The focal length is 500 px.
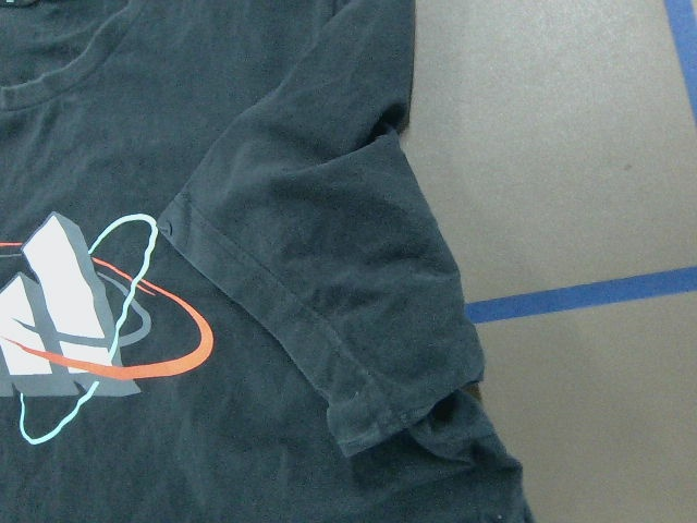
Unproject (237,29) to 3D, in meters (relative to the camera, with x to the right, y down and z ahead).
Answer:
(-0.064, -0.131, 0.288)

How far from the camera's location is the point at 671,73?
0.218 meters

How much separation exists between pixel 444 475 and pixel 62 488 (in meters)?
0.231

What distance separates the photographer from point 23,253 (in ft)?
1.076

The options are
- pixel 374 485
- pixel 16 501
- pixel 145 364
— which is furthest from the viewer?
pixel 16 501

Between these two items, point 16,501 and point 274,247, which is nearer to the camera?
point 274,247

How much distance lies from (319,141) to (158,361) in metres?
0.152

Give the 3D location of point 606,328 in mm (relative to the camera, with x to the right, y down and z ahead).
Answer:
(110, 30, 217)

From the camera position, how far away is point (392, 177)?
22.9cm

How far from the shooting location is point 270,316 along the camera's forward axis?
0.251 m

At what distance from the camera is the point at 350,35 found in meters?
0.253

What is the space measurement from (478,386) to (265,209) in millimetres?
133

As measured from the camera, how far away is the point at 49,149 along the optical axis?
0.325 m

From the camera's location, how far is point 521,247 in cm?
23.1

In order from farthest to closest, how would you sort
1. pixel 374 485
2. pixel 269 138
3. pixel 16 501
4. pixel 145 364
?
pixel 16 501 → pixel 145 364 → pixel 269 138 → pixel 374 485

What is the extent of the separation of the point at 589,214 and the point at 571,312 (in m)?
0.044

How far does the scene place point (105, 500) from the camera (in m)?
0.289

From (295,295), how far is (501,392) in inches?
4.12

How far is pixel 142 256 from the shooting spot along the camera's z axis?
0.961 feet

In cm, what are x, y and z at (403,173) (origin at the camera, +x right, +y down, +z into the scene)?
(2.5, -4.0, 23.1)

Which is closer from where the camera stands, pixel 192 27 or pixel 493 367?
pixel 493 367

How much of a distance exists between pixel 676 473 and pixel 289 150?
0.224m
